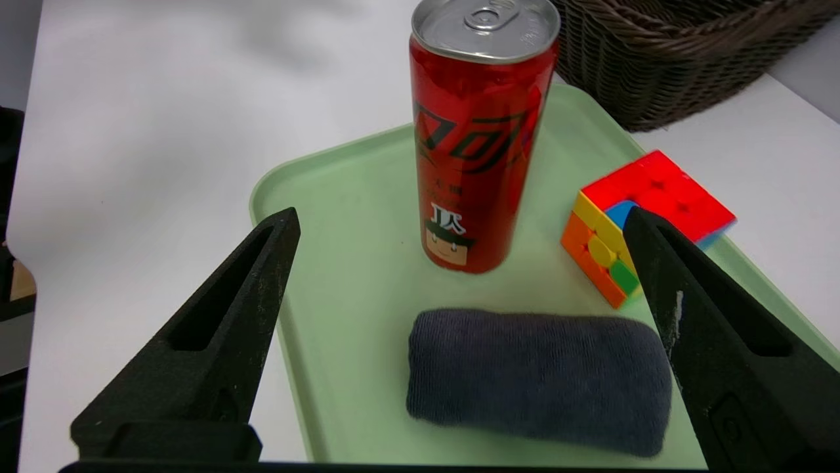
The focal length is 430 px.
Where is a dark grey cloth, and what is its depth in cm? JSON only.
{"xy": [529, 375], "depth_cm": 18.6}
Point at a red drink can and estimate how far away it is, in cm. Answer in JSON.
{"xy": [482, 43], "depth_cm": 14.6}
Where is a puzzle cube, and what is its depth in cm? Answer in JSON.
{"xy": [648, 184], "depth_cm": 22.4}
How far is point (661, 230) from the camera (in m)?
0.104
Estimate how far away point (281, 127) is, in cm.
34.7
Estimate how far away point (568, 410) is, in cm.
18.3
